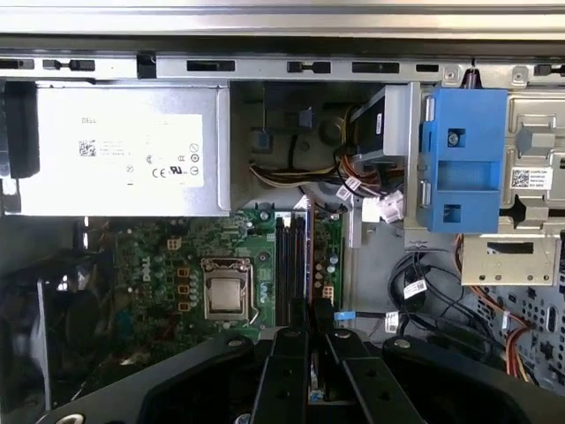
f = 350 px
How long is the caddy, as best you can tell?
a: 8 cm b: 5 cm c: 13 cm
a
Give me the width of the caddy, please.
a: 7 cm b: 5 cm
b
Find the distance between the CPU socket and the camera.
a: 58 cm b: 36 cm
b
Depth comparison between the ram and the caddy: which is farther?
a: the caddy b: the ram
b
